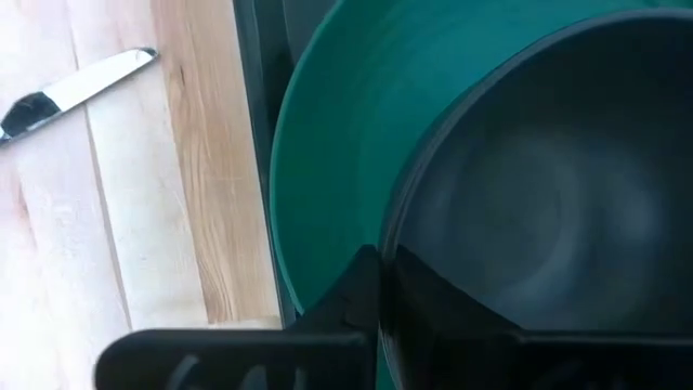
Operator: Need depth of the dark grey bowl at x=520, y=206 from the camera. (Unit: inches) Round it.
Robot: 6
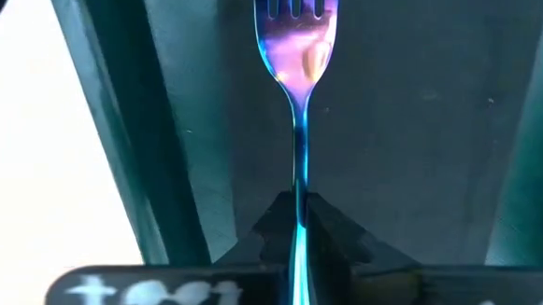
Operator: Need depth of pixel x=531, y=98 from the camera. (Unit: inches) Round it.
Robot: 5
